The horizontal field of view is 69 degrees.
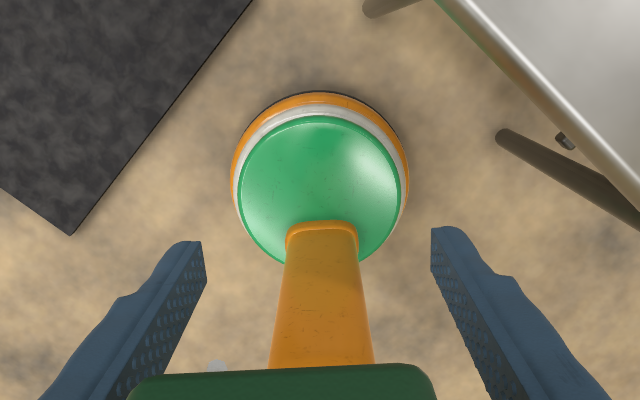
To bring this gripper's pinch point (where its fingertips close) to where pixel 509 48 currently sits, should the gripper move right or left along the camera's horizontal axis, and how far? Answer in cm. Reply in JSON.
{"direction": "right", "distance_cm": 14.0}

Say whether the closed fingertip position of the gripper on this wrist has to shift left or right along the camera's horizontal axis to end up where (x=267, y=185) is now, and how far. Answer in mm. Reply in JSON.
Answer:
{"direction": "left", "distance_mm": 109}

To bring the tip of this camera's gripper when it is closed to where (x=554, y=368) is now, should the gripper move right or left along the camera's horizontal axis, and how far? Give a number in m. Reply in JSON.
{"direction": "right", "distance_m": 0.047}

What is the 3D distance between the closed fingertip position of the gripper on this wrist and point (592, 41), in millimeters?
294

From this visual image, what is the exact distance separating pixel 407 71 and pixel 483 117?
219 millimetres

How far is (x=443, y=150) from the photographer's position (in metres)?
1.15

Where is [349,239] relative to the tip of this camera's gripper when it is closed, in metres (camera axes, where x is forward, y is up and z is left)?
(0.766, -0.059, -0.060)

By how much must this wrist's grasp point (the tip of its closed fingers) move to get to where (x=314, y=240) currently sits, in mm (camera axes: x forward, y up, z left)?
(753, -60, 10)

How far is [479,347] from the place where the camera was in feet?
0.37

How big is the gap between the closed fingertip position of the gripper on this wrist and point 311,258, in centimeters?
68.4

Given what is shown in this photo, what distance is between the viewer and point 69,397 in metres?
0.09

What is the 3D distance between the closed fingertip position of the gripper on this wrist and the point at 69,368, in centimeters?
8.7

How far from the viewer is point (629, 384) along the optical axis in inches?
54.45

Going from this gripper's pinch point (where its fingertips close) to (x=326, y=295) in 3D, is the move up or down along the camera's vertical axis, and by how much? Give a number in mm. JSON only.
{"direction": "down", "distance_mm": 128}

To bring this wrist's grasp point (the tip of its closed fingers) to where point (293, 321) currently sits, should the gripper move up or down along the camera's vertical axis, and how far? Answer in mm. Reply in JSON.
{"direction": "down", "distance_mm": 153}

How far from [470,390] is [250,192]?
0.93 metres

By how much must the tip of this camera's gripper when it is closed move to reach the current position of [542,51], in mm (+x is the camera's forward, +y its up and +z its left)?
(172, 128, -164)

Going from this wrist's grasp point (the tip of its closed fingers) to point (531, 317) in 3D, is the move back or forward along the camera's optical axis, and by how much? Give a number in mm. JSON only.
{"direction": "back", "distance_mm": 60}

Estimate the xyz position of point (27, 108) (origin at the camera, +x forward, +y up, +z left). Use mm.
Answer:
(1100, 216, 692)

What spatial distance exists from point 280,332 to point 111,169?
72.7 cm
